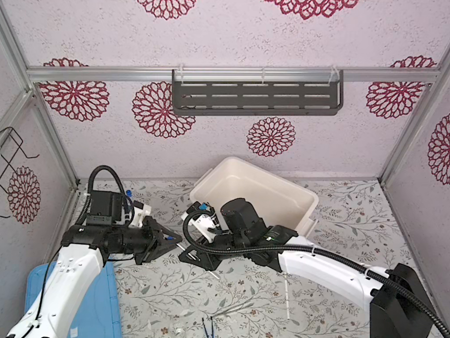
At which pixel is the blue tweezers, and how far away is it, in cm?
(210, 336), 86.8 cm
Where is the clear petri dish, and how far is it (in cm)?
(179, 332), 87.8 cm
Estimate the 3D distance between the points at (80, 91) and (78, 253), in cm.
66.1
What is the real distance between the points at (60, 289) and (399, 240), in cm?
102.5
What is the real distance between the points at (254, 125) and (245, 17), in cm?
34.5
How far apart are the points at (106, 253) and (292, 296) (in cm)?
56.8
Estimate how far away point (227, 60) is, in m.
0.936
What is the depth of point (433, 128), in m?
1.020
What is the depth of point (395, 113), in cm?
108.0
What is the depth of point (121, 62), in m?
0.933
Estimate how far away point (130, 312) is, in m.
0.916
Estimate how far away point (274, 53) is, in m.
0.923
